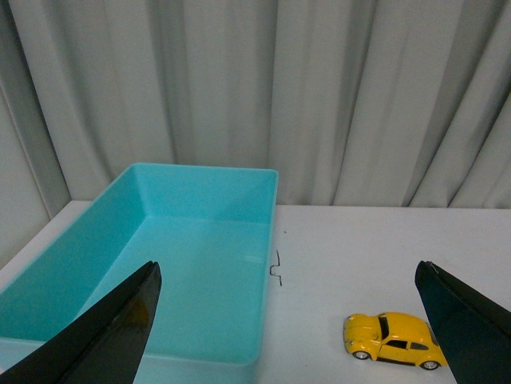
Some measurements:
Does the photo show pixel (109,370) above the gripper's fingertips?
no
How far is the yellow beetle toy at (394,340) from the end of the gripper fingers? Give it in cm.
~28.7 centimeters
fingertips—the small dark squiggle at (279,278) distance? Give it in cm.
~35.4 centimeters
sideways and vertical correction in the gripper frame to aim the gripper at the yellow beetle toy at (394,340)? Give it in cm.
13.3 centimeters to the right and 21.9 centimeters down
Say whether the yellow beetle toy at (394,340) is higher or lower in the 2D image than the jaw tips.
lower
